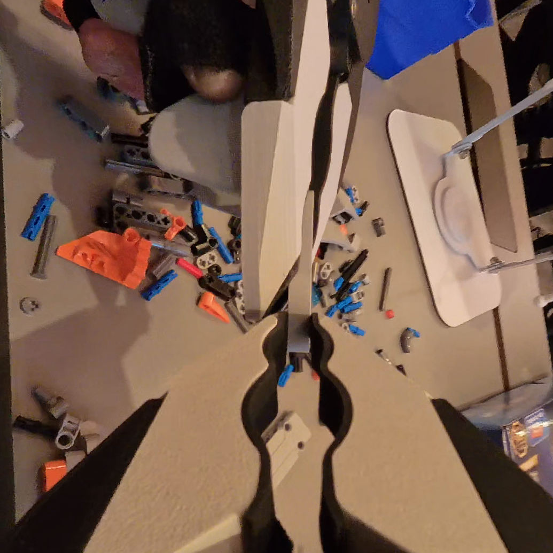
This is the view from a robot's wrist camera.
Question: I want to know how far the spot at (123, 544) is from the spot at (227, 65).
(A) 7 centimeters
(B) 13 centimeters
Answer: B

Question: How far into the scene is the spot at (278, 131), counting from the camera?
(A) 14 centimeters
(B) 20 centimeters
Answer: A

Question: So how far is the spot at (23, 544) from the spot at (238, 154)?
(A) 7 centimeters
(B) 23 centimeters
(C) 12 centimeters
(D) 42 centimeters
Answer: C

